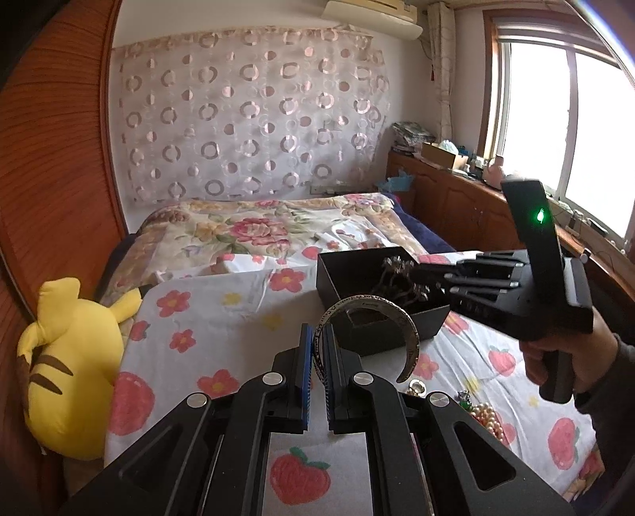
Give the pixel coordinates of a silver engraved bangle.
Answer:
[409, 330]

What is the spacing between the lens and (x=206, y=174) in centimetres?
172.3

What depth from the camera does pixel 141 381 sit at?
7.70 inches

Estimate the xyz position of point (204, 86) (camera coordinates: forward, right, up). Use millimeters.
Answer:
(1298, -847, 1380)

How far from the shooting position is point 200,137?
153.6 centimetres

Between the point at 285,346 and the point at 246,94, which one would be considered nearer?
the point at 285,346

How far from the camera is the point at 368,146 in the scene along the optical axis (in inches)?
76.32

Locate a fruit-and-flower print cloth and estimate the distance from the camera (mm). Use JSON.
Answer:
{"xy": [222, 318], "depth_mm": 287}

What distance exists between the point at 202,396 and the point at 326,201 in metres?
1.36

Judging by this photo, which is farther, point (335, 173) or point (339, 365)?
point (335, 173)

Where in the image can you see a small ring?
(418, 386)

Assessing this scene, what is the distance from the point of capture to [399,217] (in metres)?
1.24

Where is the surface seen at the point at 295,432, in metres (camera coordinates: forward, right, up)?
(0.066, -0.007, -0.052)

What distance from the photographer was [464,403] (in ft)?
0.62

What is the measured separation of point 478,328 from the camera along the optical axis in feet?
0.93

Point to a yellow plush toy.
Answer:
[76, 369]

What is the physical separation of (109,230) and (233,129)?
125.1cm

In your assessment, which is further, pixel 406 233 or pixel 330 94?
pixel 330 94

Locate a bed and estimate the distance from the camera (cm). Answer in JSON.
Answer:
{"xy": [258, 230], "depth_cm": 104.6}

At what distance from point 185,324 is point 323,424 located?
0.20 metres

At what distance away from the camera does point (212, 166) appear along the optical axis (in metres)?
1.70

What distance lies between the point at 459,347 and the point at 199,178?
6.665 ft

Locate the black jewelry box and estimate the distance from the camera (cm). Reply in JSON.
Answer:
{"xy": [381, 337], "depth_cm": 23.6}
